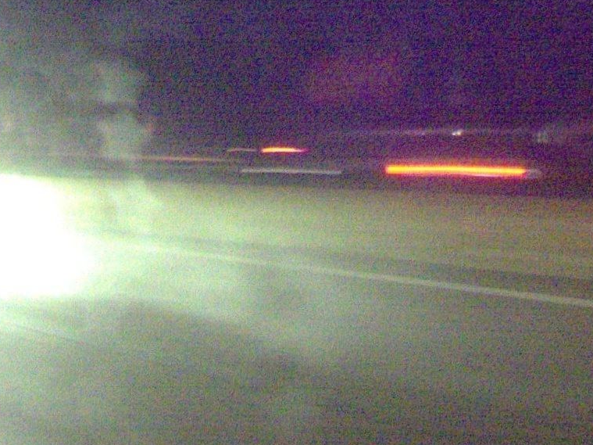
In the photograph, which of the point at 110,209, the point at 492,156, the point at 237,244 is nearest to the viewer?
the point at 237,244

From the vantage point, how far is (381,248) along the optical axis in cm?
977

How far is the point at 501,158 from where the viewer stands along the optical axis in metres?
17.3

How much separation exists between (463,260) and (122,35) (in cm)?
744

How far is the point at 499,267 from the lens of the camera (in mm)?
8951

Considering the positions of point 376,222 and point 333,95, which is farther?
point 333,95

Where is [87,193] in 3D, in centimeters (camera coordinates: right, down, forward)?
(-353, -44, 1286)

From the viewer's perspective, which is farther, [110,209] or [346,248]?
[110,209]

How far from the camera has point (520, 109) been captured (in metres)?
17.2

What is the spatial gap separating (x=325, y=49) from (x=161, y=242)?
3.65m

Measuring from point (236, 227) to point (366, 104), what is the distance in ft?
8.52

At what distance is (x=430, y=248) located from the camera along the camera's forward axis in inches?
373

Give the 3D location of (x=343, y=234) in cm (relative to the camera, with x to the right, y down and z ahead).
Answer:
(56, 13, 1008)

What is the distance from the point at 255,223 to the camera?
10.9 m

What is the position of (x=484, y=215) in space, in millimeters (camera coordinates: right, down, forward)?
(2048, -104, 9201)

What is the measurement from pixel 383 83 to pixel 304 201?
2.34 metres

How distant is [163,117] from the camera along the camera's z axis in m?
70.1

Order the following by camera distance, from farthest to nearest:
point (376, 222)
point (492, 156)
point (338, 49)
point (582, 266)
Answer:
1. point (492, 156)
2. point (338, 49)
3. point (376, 222)
4. point (582, 266)

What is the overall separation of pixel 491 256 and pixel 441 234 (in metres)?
0.63

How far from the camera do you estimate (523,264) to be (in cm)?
886

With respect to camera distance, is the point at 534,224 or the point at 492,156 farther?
the point at 492,156

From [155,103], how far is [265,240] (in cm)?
6119

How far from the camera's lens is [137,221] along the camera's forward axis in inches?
476
